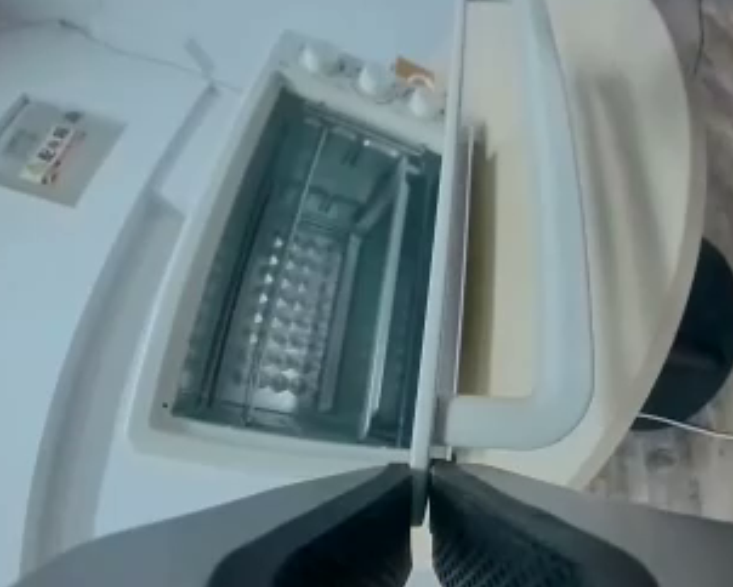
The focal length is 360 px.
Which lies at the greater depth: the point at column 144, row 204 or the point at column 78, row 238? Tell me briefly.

Farther: the point at column 144, row 204

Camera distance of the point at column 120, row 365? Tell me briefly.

Close to 111.9 cm.

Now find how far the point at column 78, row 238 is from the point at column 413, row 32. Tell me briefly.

Approximately 148.3 cm.

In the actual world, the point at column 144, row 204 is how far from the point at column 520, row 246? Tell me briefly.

Looks like 141.4 cm.

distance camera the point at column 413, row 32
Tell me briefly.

It's 130.7 cm away.

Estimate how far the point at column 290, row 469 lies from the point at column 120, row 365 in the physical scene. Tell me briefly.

approx 116.6 cm

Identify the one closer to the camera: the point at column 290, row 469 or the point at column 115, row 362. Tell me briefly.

The point at column 290, row 469, I think.

